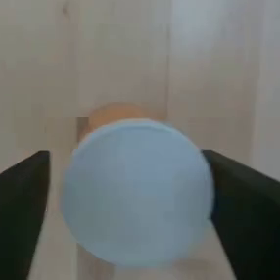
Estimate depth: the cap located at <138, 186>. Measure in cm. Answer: Estimated at 9.1 centimeters.
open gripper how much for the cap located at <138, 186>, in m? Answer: My estimate is 0.044 meters.
